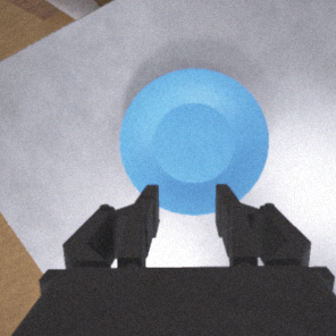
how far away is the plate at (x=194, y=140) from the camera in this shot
~36.5 centimetres
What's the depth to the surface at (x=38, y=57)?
~35.6 centimetres
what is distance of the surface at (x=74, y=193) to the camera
~40.8 centimetres
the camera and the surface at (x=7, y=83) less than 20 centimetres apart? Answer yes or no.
no
